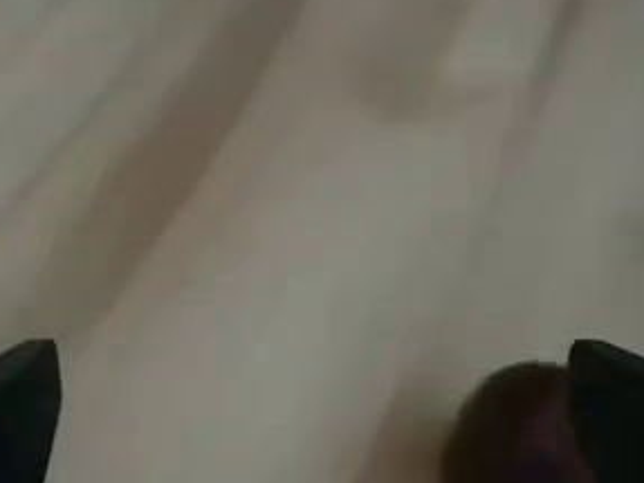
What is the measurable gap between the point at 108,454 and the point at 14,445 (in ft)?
0.523

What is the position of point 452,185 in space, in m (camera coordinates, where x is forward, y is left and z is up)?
(0.337, -0.058, 0.025)

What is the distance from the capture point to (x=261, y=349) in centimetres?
27.1

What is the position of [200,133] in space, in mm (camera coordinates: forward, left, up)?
(295, 50, 44)

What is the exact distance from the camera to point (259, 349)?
0.271m

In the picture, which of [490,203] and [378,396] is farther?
[490,203]

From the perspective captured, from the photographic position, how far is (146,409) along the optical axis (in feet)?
0.807

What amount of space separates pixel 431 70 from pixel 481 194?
0.217 ft

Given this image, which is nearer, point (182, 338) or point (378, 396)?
point (182, 338)

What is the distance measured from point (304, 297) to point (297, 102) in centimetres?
9.0

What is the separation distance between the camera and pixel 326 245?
0.982 feet

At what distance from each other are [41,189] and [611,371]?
0.216 meters

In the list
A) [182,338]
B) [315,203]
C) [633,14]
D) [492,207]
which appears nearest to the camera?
[182,338]

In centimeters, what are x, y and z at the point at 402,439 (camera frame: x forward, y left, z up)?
(28.1, -3.0, -7.6)

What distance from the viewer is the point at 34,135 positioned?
0.871ft

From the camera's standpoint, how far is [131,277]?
0.856 ft

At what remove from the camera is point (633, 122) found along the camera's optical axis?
40.4cm

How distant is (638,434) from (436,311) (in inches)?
8.51

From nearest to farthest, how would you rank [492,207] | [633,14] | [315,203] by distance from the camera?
1. [315,203]
2. [492,207]
3. [633,14]

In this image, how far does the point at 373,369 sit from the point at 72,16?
0.187 m

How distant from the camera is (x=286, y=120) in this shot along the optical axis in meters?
0.314

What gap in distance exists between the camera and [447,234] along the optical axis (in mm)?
326

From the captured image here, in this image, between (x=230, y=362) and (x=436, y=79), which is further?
(x=436, y=79)
